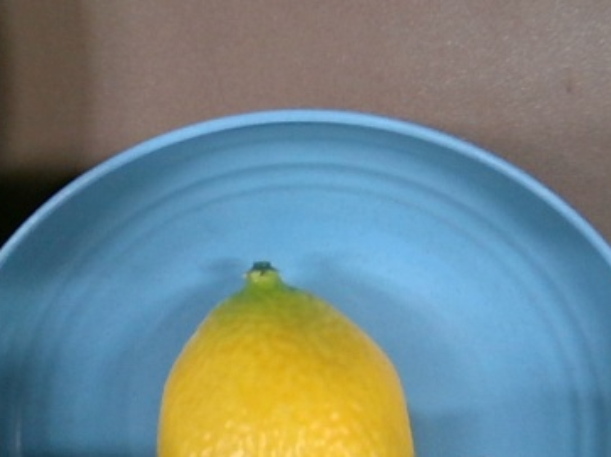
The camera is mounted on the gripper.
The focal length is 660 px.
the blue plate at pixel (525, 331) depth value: 17cm
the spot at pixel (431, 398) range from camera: 18cm
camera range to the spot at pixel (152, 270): 18cm
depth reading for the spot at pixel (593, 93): 18cm
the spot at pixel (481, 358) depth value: 18cm
